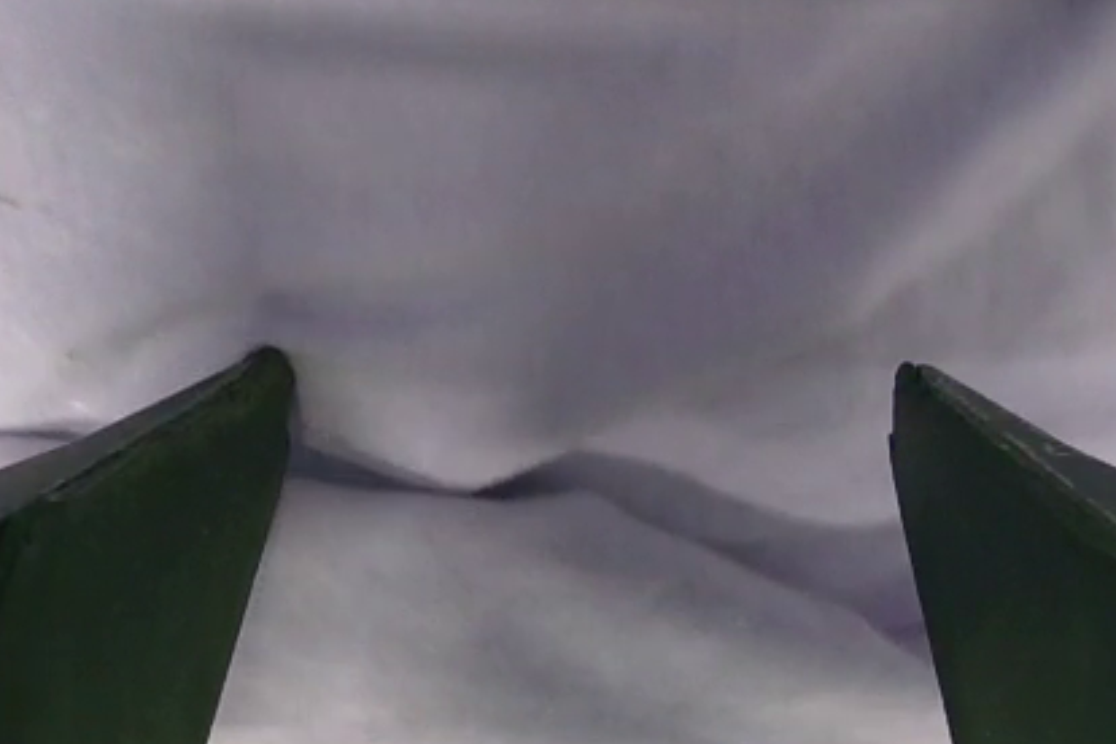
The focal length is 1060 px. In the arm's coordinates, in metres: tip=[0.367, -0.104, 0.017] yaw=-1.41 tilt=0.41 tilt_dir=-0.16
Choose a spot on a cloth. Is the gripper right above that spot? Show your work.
Cloth: at (605, 28)
Going straight down, the gripper lands at: (581, 356)
Offset right in the image ≈ 0.004 m
Offset up in the image ≈ 0.050 m
Image right, in the arm's axes = (cos(yaw), sin(yaw)) = (cos(-1.41), sin(-1.41)) = (0.160, -0.987)
Image up, in the arm's axes = (-sin(yaw), cos(yaw)) = (0.987, 0.160)
Move = offset right × image right + offset up × image up = 0.004 × (0.160, -0.987) + 0.050 × (0.987, 0.160) = (0.050, 0.004) m
New position = tip + move = (0.367, -0.104) + (0.050, 0.004) = (0.417, -0.100) m
Distance to move = √(0.050² + 0.004²) = 0.050 m
Lined up (within 0.02 m)? 0.050 ≥ 0.02, so no
